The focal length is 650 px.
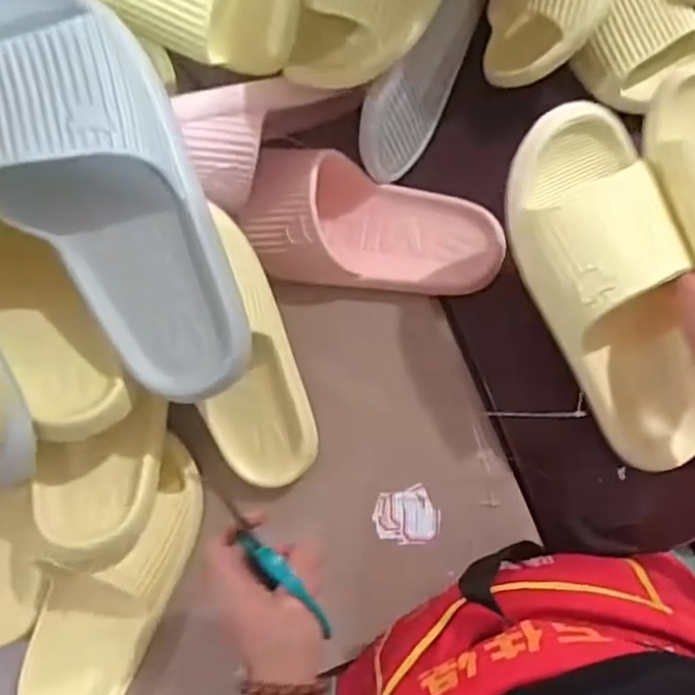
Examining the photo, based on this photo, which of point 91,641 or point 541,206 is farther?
point 91,641

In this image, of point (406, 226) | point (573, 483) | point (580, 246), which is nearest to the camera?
point (580, 246)

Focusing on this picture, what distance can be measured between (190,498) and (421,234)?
29.7 cm

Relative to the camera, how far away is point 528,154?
43.9 cm

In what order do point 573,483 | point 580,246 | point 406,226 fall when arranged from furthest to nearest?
point 406,226 > point 573,483 > point 580,246

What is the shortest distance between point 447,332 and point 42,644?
16.20 inches

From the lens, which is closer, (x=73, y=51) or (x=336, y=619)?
(x=73, y=51)

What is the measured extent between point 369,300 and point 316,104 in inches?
6.20

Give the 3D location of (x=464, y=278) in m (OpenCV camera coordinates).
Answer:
(0.104, -0.058, 0.551)

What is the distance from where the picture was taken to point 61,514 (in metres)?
0.50

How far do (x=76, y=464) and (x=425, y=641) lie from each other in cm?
30.4

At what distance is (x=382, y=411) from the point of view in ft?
1.84

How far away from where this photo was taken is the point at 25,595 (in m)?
0.56

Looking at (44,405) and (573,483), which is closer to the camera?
(44,405)

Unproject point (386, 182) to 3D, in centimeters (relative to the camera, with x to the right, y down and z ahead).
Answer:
(3.9, -13.9, 56.5)

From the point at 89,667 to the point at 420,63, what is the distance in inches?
21.63

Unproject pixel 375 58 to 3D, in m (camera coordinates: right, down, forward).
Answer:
(0.025, -0.203, 0.478)

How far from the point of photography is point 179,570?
0.56m

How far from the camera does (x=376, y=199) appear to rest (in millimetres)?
589

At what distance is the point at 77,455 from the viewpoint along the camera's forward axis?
532 mm

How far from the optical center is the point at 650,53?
1.763ft

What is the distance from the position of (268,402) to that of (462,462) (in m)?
0.17

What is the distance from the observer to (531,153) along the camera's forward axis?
438mm
